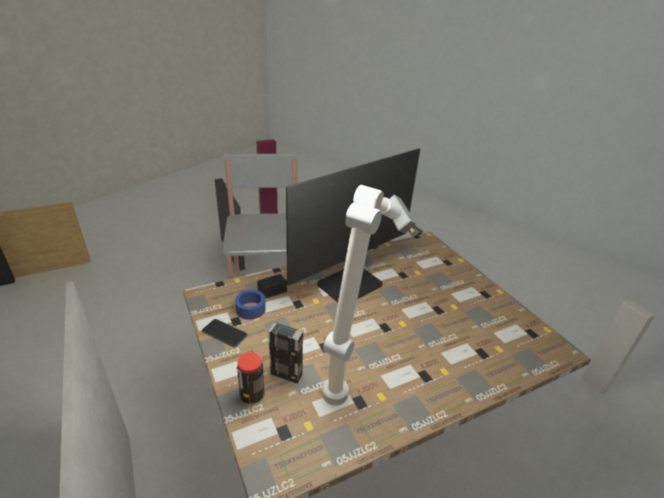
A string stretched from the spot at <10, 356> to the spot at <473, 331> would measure 7.5 ft.
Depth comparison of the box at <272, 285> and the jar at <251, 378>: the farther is the box.
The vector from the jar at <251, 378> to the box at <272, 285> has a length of 1.6 ft.
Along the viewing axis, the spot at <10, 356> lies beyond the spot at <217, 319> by 2.5 ft.
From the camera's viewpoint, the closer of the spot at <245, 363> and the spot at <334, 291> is the spot at <245, 363>.
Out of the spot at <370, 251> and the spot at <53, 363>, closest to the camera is the spot at <370, 251>.
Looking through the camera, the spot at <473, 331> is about 4.8 ft away.
